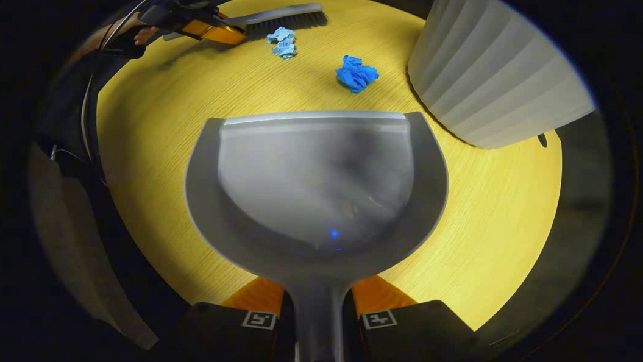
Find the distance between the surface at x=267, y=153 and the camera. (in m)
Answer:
0.162
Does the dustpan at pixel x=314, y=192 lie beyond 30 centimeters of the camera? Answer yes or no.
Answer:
no
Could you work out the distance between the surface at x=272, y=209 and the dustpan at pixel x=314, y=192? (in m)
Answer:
0.037
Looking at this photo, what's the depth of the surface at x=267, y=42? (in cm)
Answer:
21.7
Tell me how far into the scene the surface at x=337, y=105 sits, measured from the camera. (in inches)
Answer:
7.7
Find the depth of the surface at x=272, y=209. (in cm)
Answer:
15.1
